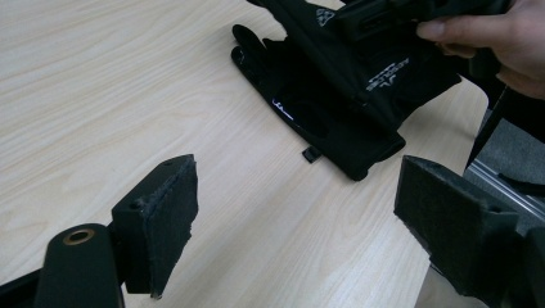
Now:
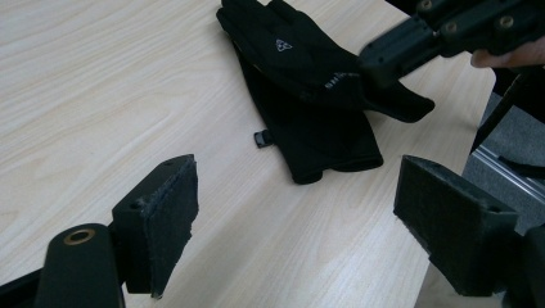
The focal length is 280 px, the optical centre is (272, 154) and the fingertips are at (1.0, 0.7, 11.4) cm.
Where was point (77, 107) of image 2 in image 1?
[101, 126]
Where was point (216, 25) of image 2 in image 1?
[227, 51]
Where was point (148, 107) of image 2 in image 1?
[165, 126]
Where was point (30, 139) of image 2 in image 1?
[58, 155]
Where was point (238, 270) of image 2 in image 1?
[246, 280]
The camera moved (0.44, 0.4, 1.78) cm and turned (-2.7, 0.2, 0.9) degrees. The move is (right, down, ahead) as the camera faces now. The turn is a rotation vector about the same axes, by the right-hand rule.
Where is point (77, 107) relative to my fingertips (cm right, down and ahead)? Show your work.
In image 1: (101, 126)
Lens distortion: small
Without the rotation = (101, 126) rotated by (2.7, -0.2, -0.9) degrees = (98, 115)
Parallax in x = 98 - 77 = 21 px
Pixels from centre = 98 - 272 = -174 px
Depth = (focal length × move right - pixels from centre × move ahead) / parallax = (280 × 0.44 - (-174) × 1.78) / 21 = (123.2 - (-309.72)) / 21 = 432.92 / 21 = 20.6 cm
Right of the camera ≈ -14.5 cm
Down from the camera ≈ -3.5 cm
From the fingertips = (right, down, depth) - fingertips = (-14.5, -3.5, 20.6) - (1.0, 0.7, 11.4) = (-15.5, -4.2, 9.2) cm
Is that point where the fingertips would close? no
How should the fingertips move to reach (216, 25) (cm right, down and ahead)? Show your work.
In image 1: (227, 51)
Lens distortion: small, but the parallax is too slight for a reliable depth
Depth ≈ 28.8 cm
Right of the camera = (x - centre x) × depth / focal length = (216 - 272) × 28.8 / 280 = -5.8 cm
Down from the camera = (y - centre y) × depth / focal length = (25 - 154) × 28.8 / 280 = -13.3 cm
From the fingertips = (right, down, depth) - fingertips = (-5.8, -13.3, 28.8) - (1.0, 0.7, 11.4) = (-6.8, -14.0, 17.4) cm
Is that point where the fingertips would close? no
